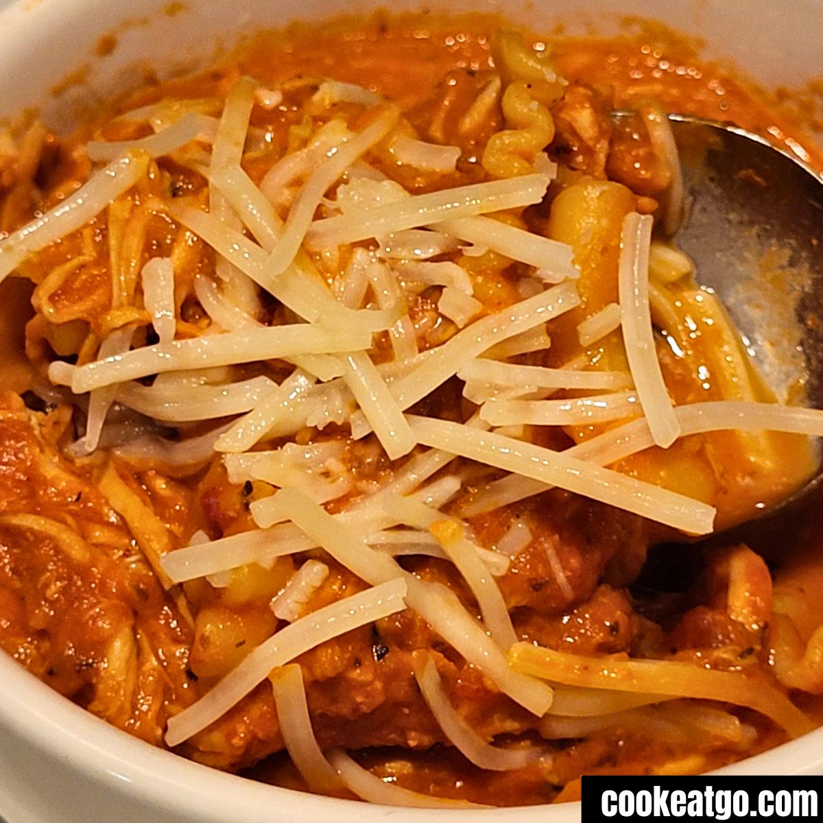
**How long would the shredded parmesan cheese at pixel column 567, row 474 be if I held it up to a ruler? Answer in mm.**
34

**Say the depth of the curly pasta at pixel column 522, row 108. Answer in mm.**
188

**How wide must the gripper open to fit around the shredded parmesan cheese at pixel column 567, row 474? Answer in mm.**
3

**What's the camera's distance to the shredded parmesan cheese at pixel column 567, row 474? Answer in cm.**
17.0

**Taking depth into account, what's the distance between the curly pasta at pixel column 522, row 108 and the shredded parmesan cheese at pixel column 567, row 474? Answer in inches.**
1.8

